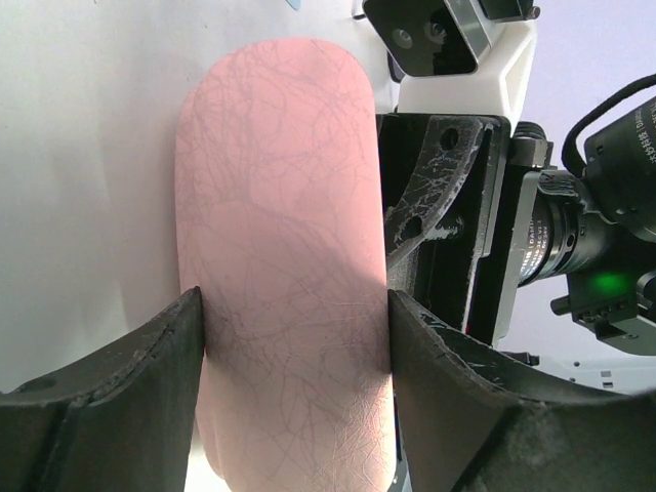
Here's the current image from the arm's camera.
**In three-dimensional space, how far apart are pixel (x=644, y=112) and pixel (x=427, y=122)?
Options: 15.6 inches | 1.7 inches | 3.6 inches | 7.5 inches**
3.6 inches

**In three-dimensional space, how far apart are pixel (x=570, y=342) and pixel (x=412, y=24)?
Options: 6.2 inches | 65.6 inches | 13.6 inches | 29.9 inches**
29.9 inches

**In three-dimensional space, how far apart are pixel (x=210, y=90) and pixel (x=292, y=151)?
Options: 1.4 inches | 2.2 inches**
1.4 inches

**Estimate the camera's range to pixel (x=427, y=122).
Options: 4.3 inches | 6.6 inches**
6.6 inches

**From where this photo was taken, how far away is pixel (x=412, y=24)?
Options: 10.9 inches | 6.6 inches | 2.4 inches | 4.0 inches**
6.6 inches

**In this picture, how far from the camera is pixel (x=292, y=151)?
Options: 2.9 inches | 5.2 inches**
5.2 inches

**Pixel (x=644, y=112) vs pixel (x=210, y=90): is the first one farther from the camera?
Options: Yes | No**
Yes

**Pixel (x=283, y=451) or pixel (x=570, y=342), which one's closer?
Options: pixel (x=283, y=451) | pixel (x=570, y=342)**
pixel (x=283, y=451)

